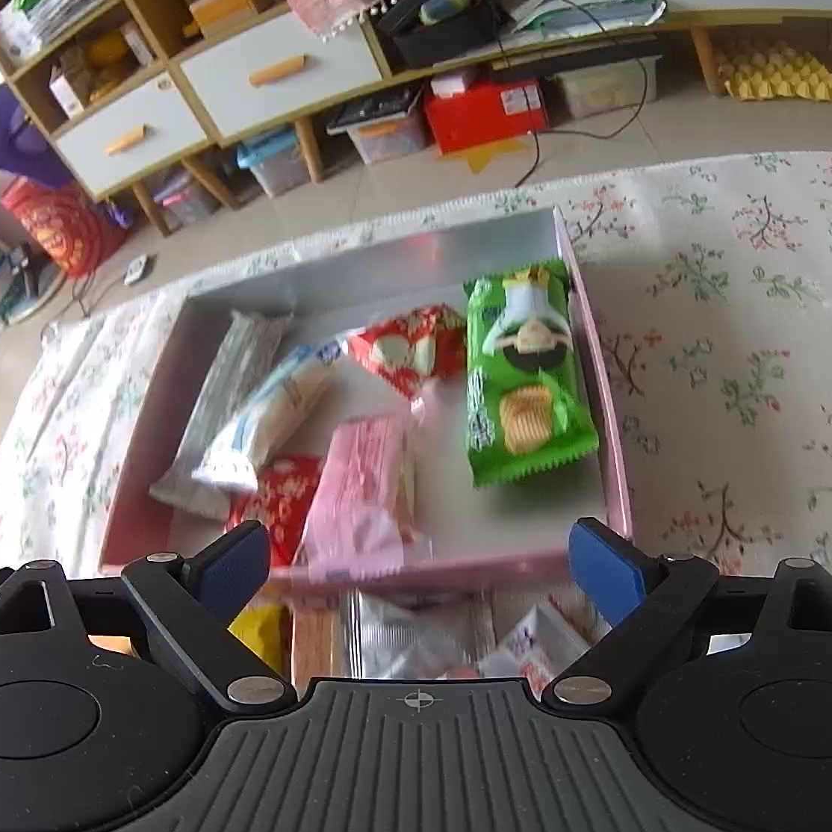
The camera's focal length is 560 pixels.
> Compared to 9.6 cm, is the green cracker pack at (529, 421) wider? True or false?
False.
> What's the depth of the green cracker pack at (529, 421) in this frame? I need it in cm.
Around 23.0 cm.
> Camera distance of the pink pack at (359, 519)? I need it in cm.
Somewhere near 20.7 cm.
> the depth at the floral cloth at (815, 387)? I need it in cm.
22.7 cm, roughly.
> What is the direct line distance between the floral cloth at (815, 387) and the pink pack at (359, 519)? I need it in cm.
roughly 22.5 cm
